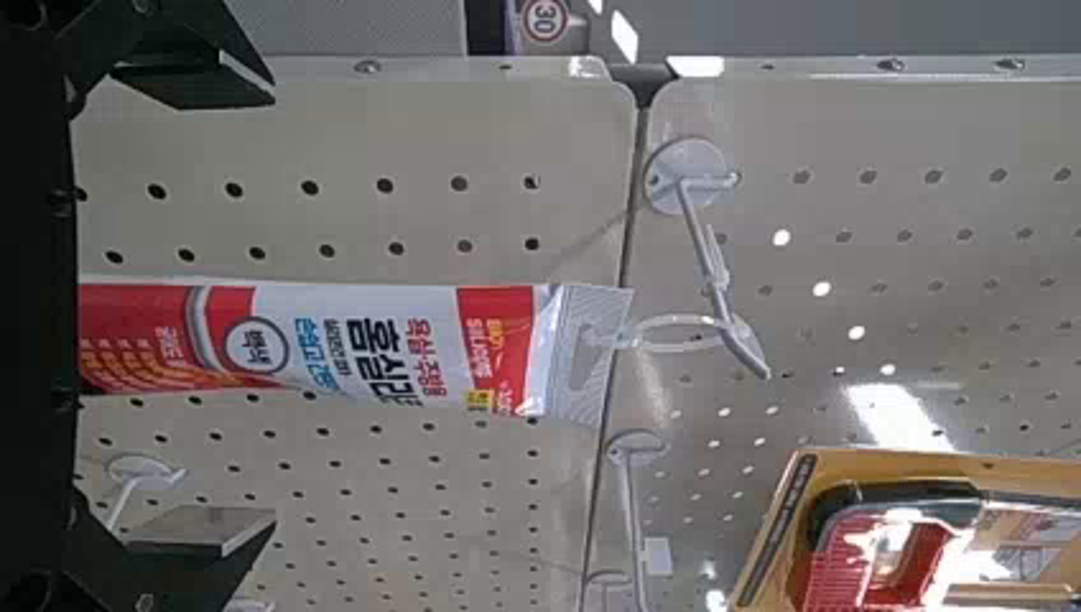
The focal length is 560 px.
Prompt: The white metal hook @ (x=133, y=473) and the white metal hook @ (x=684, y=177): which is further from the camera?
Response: Farther: the white metal hook @ (x=133, y=473)

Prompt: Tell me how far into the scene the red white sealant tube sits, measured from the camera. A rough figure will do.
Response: Close to 6 inches.

